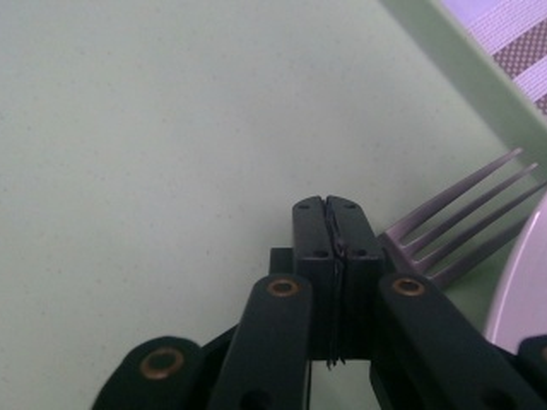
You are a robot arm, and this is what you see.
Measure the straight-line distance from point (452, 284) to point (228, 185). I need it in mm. It's about 78 millimeters.
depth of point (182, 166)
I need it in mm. It's about 125 millimeters away.
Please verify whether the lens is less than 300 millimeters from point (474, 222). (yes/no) Yes
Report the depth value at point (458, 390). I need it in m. It's 0.046 meters away.
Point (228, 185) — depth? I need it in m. Its depth is about 0.123 meters.
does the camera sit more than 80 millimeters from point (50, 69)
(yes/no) Yes
